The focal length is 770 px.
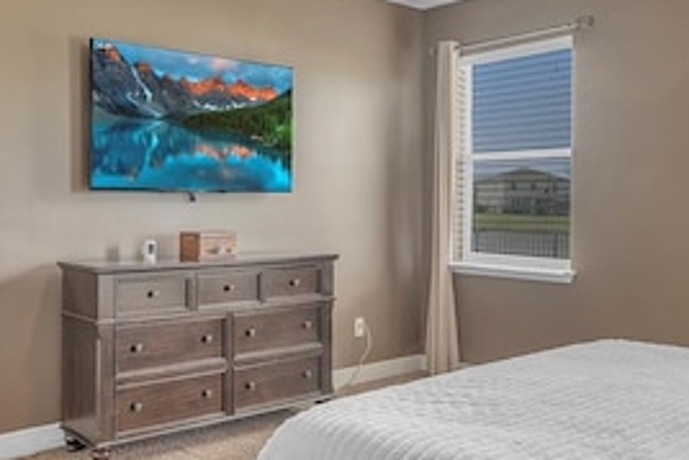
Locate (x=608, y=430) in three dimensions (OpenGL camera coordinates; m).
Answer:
(0.60, -0.46, -1.89)

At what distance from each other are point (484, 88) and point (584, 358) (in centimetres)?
301

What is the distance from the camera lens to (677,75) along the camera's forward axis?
4.40m

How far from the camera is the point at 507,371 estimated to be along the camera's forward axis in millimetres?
2482

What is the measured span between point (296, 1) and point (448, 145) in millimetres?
1404

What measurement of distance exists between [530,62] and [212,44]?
2115mm

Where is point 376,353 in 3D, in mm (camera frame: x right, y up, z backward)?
(192, -846, -5402)

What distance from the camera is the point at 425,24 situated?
5616mm

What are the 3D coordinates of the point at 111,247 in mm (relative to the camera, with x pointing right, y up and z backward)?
(-1252, -94, -3960)

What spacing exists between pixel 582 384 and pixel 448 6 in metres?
3.72

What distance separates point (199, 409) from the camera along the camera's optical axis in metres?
3.79

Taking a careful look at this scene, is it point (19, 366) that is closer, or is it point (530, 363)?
point (530, 363)

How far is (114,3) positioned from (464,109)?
101 inches

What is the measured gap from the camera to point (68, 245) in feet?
12.3

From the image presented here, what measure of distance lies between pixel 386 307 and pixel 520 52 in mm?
1919

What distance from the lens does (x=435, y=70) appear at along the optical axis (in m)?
5.52

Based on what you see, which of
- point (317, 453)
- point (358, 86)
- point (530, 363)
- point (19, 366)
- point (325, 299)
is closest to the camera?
point (317, 453)

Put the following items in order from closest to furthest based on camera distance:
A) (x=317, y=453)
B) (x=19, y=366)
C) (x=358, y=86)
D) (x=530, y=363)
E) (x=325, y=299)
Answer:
(x=317, y=453)
(x=530, y=363)
(x=19, y=366)
(x=325, y=299)
(x=358, y=86)

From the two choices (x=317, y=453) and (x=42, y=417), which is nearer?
(x=317, y=453)

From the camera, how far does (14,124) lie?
3529mm

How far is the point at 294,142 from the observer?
4820mm

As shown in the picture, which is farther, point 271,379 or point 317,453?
point 271,379

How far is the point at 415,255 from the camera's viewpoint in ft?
18.5
